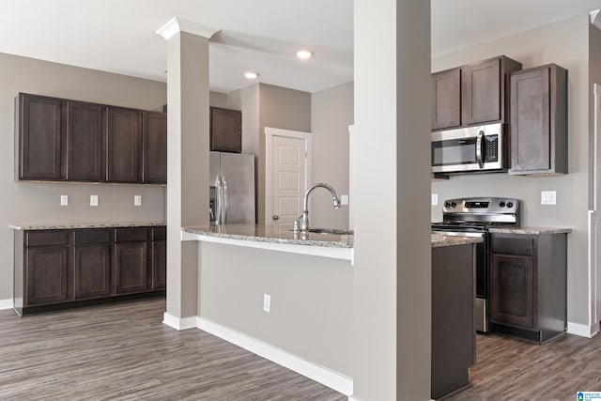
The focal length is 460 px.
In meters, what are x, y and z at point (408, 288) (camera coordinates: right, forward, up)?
(0.51, 2.21, -0.42)

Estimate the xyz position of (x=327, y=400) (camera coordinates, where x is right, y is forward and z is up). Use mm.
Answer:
(145, 2506, -1084)

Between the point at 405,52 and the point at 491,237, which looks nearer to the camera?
the point at 405,52

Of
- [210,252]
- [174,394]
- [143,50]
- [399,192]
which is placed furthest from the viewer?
[143,50]

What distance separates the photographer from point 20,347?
11.3ft

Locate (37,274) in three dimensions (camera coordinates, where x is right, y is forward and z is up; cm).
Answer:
(-253, 445, -71)

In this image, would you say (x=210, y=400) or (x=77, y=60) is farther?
(x=77, y=60)

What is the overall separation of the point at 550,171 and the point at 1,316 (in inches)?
200

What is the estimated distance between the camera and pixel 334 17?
3912 millimetres

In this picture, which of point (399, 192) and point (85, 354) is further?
point (85, 354)

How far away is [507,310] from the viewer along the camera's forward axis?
3725mm

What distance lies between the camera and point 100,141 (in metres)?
5.02

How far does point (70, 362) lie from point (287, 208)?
3.71 metres

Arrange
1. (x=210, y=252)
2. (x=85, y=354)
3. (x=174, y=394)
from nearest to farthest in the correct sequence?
(x=174, y=394)
(x=85, y=354)
(x=210, y=252)

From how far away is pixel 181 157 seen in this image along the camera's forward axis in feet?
12.9

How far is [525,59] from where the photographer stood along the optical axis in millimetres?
4156

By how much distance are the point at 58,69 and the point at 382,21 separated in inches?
166

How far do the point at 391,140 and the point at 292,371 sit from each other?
64.3 inches

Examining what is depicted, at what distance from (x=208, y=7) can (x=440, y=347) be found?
299 centimetres

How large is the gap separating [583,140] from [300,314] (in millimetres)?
2793

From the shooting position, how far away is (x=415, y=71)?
2.26 metres

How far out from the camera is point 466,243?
2.63 m

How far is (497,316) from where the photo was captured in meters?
3.78
